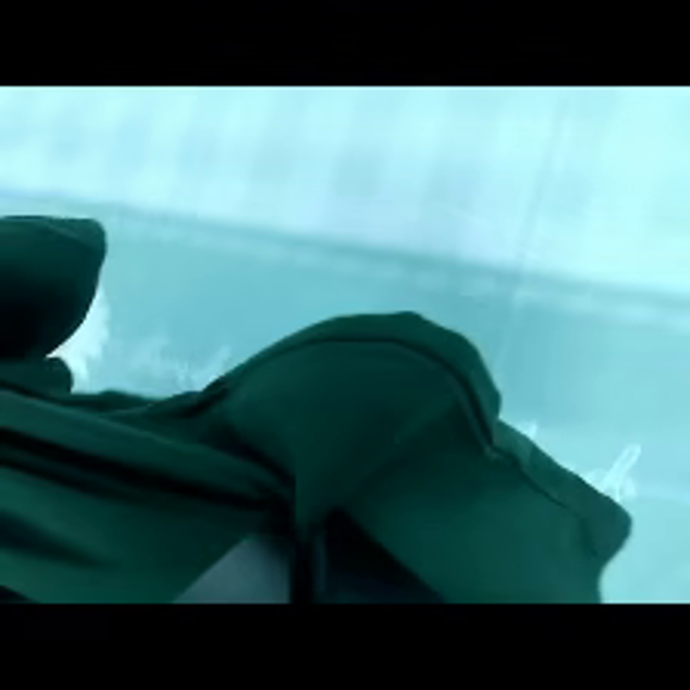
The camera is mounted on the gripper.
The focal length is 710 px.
**Question:** How far is pixel (130, 143) to pixel (207, 321)?
A: 108 millimetres
B: 46 millimetres
C: 167 millimetres
D: 70 millimetres
**Answer:** C

**Question:** Range to pixel (207, 321)?
A: 542 millimetres
B: 1042 millimetres
C: 2001 millimetres
**Answer:** A

**Question:** what is distance of pixel (130, 143) to the camera
A: 576 millimetres
B: 336 millimetres
**Answer:** A

**Question:** How far away from the viewer does pixel (192, 337) sit?
A: 877 millimetres
B: 341 millimetres
C: 213 millimetres
D: 547 millimetres
**Answer:** D

**Question:** Range to pixel (411, 284)?
A: 1949 millimetres
B: 3873 millimetres
C: 494 millimetres
D: 981 millimetres
**Answer:** C

**Question:** How far into the scene is pixel (460, 247), counting from the camera?
A: 878 millimetres
B: 486 millimetres
**Answer:** B

**Question:** How far from the camera would you say pixel (66, 158) is?
A: 285 millimetres
B: 591 millimetres
C: 2545 millimetres
D: 1226 millimetres
**Answer:** B

**Question:** How far apart are pixel (66, 158) and pixel (460, 247) in real space, point to point?
A: 337 millimetres
B: 514 millimetres
C: 1200 millimetres
D: 786 millimetres
**Answer:** A

